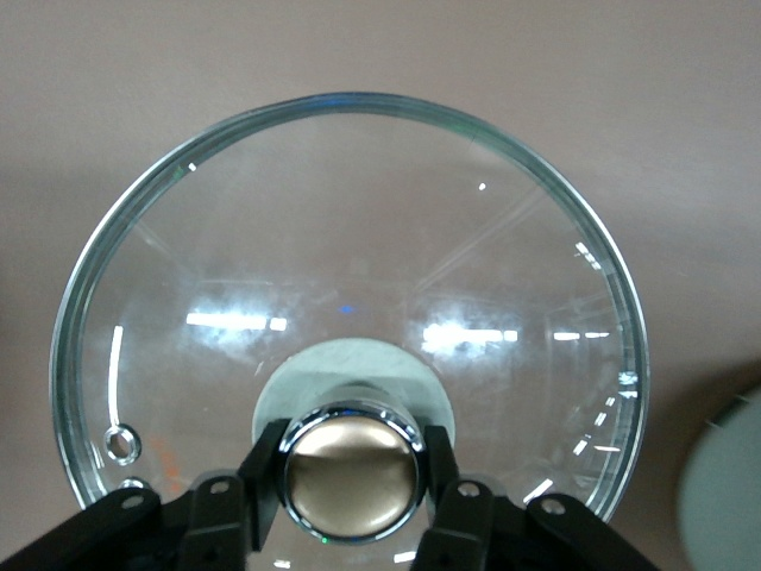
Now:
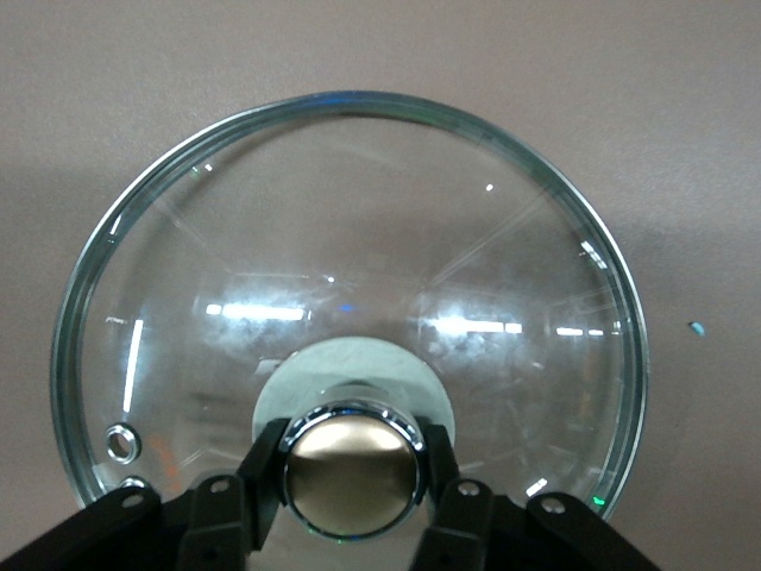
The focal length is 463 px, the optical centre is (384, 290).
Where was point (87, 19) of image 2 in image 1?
[137, 173]
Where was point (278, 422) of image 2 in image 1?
on the gripper
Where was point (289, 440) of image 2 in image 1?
moved
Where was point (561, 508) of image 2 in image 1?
on the gripper
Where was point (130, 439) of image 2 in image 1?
moved
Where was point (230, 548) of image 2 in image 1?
on the gripper
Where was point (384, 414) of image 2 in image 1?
moved
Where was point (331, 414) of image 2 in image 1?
moved
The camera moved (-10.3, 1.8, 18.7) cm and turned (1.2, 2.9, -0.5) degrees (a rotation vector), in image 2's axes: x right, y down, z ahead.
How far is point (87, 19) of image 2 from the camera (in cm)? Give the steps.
Same point in image 1: (137, 173)
Lens distortion: small
Corrected for the turn = (137, 173) rotated by (-1.2, -2.9, 0.5) degrees = (108, 178)
Parallax in y = 178 - 19 = 159 px
Pixels from centre = 178 - 290 = -112 px
Depth = (focal length * move down - pixels from centre * move ahead) / parallax = (463 * 1.8 - (-112) * 18.7) / 159 = (833.4 - (-2094.4)) / 159 = 2927.8 / 159 = 18.4 cm
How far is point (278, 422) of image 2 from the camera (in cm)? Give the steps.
Same point in image 1: it moves with the camera, so can't triangulate
Estimated depth: about 15.8 cm
